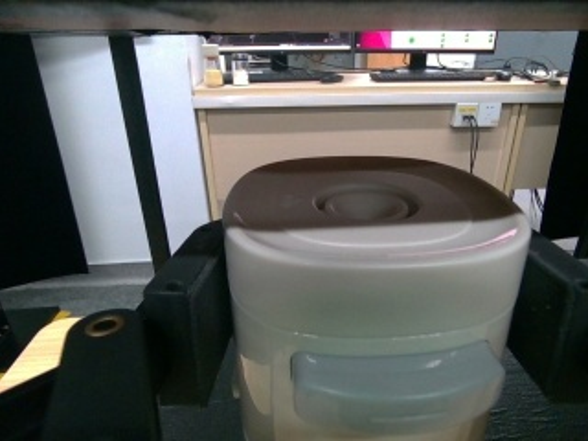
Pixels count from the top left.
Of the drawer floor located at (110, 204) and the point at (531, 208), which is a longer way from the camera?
No drawer floor in this image.
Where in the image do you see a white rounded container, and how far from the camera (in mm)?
(375, 239), 67 millimeters
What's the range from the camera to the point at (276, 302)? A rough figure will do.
67 millimeters.
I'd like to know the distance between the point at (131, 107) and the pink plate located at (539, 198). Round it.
No pink plate in view.
